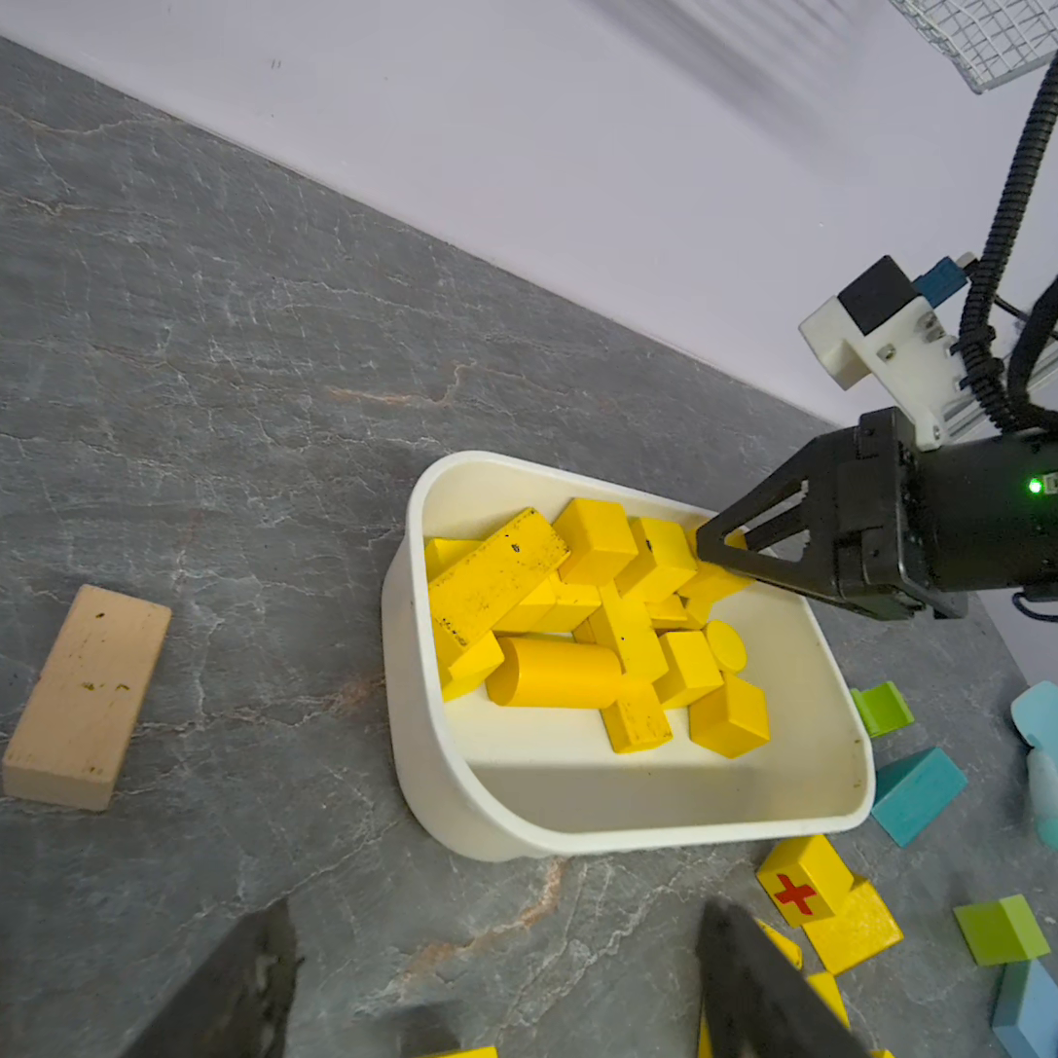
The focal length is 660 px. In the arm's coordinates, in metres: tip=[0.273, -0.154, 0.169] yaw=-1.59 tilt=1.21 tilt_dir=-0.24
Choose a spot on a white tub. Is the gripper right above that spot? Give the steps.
White tub: pixel (418, 748)
Going straight down, the gripper lands at: (229, 1048)
Gap right in the picture ≈ 0.037 m
Gap up in the picture ≈ 0.082 m
Picture right, in the arm's axes = (cos(yaw), sin(yaw)) = (cos(-1.59), sin(-1.59)) = (-0.019, -1.000)
Picture up, in the arm's axes = (-sin(yaw), cos(yaw)) = (1.000, -0.019)
Move = gap right × picture right + gap up × picture up = 0.037 × (-0.019, -1.000) + 0.082 × (1.000, -0.019) = (0.081, -0.039) m
Goal = tip + move = (0.273, -0.154) + (0.081, -0.039) = (0.354, -0.193) m
Length of the move = √(0.081² + (-0.039)²) = 0.090 m
Lined up (within 0.02 m)? 0.090 ≥ 0.02, so no
